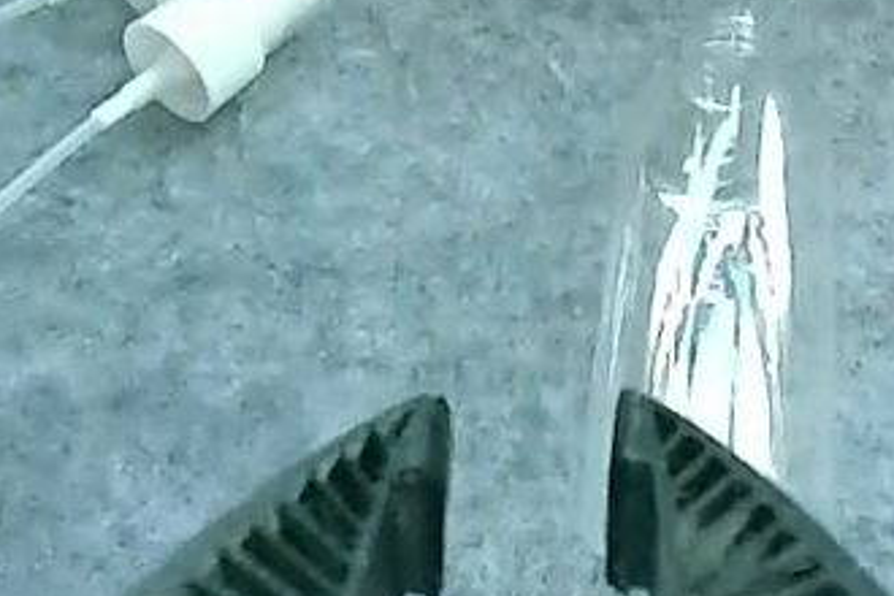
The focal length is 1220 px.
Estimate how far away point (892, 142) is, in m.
0.268
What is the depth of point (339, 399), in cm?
21.8
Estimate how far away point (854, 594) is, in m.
0.097
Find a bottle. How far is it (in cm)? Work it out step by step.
Location: (719, 331)
Endpoints: (608, 276), (830, 280)
Size in pixels = √((830 − 608)² + (280 − 276)²) = 222 px
Real size ≈ 4.5 cm
Distance = focal length × real size ÷ size in pixels = 1220 × 4.5 ÷ 222 = 24.7 cm
